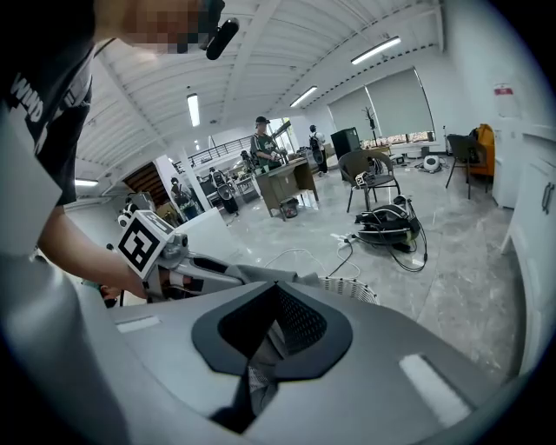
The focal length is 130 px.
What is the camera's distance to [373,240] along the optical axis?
766 mm

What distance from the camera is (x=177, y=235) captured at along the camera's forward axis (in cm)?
18.1

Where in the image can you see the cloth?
(307,279)

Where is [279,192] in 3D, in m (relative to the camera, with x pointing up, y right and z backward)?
(0.404, 0.000, -2.036)

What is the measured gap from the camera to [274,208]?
1.979 metres

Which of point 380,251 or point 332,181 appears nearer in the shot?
point 380,251

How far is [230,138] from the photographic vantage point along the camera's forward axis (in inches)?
160.33

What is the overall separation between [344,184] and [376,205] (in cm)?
120.3

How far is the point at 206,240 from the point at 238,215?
1781 millimetres

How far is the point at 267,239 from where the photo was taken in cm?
162.4

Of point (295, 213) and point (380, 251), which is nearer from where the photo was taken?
point (380, 251)

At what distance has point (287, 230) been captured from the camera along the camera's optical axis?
1625 millimetres

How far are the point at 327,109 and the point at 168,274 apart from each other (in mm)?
5599

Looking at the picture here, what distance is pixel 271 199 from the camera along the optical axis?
6.399ft

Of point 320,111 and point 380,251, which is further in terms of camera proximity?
point 320,111

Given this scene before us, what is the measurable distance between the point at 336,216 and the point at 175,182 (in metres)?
3.488

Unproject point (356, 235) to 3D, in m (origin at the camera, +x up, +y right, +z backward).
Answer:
(-0.148, 0.674, -1.044)

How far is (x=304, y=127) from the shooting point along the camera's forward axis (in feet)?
14.587
